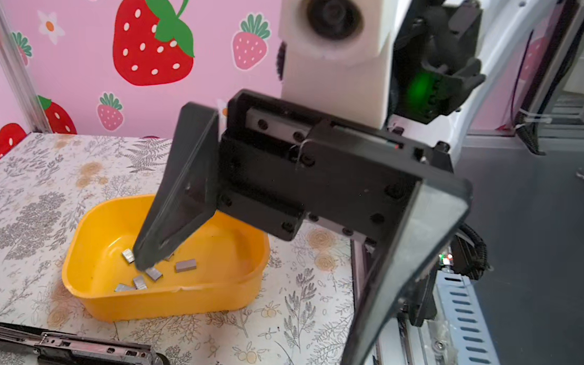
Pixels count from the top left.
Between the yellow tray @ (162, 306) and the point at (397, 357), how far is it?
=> 25.9 cm
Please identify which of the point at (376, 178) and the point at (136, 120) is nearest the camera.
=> The point at (376, 178)
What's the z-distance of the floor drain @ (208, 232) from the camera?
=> I can't tell, because I don't see any floor drain.
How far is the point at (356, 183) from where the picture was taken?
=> 17.6 cm
